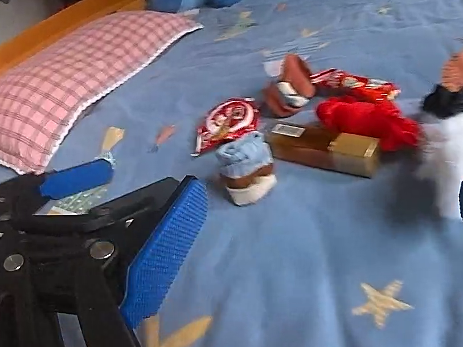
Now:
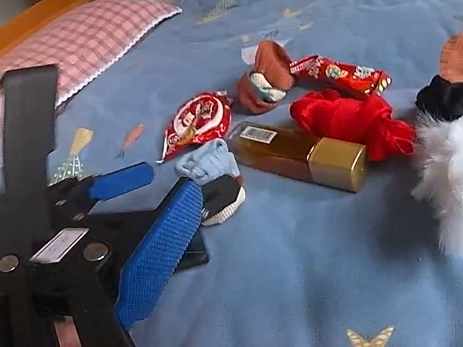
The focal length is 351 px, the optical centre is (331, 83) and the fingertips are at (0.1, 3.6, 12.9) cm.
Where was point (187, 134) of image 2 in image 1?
[220, 132]
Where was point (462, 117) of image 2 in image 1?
[457, 115]
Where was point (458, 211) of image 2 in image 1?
[453, 189]
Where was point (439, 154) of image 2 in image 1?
[437, 141]
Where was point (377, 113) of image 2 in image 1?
[388, 112]
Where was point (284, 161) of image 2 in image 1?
[310, 151]
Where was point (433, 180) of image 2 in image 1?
[433, 163]
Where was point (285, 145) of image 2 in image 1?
[310, 139]
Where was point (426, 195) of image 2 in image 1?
[427, 175]
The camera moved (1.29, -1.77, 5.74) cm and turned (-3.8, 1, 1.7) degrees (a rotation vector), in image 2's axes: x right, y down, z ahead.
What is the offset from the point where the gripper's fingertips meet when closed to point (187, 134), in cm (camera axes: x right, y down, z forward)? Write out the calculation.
Match in image 1: (220, 132)
Lens distortion: too large to triangulate
Depth by eye ≈ 33.3 cm
Right of the camera ≈ -14.7 cm
Down from the camera ≈ 5.2 cm
Offset = (right, down, depth) - fingertips = (-14.7, 5.2, 33.3) - (0.1, 3.6, 12.9) = (-14.8, 1.6, 20.4) cm
Would the fingertips close on that exact spot? no
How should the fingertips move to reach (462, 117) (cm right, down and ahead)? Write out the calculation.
Match in image 1: (457, 115)
Lens distortion: small
Corrected for the turn = (457, 115) rotated by (3.8, -1, -1.7) degrees = (450, 88)
Shift in y = 88 - 117 = -29 px
Pixels from centre = 88 - 83 = 5 px
Depth = (focal length * move down - pixels from centre * move ahead) / shift = (351 * (-1.77) - 5 * 5.74) / (-29) = (-621.27 - 28.7) / (-29) = -649.97 / (-29) = 22.4 cm
Right of the camera ≈ 8.8 cm
Down from the camera ≈ 2.3 cm
Offset = (right, down, depth) - fingertips = (8.8, 2.3, 22.4) - (0.1, 3.6, 12.9) = (8.7, -1.3, 9.5) cm
Would the fingertips close on that exact spot? no
